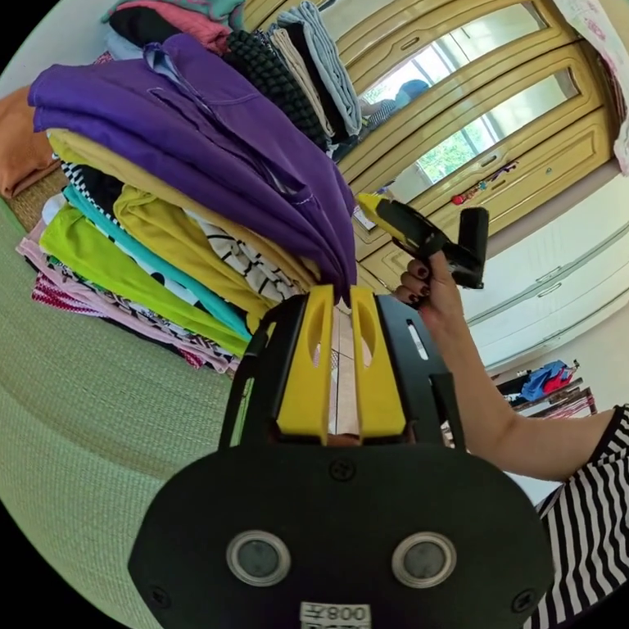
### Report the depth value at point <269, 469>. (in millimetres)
51

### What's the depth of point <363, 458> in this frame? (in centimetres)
5.1

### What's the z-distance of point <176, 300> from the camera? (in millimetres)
235

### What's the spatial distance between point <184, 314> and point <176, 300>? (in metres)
0.018

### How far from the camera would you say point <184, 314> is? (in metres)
0.242

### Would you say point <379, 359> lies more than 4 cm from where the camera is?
yes

